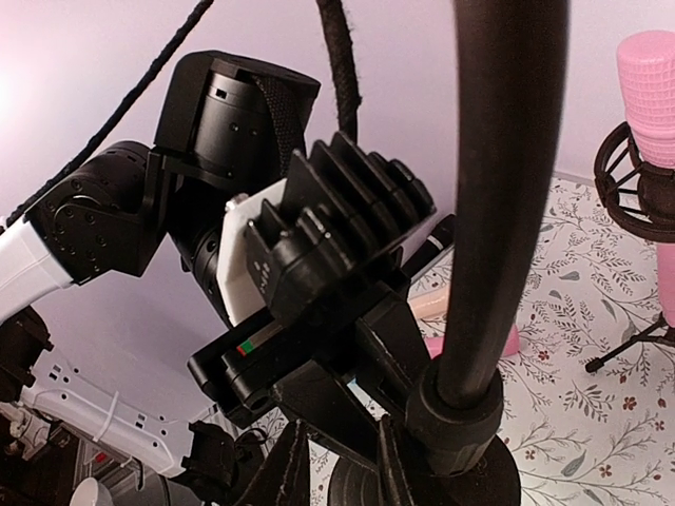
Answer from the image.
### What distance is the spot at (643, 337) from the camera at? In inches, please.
11.2 in.

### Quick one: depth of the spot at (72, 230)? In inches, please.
6.1 in.

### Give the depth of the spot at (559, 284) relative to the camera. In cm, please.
44.2 cm.

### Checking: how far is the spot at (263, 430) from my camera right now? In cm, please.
50.8 cm.

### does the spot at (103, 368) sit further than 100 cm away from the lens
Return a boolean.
False

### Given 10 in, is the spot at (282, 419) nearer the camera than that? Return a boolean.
False

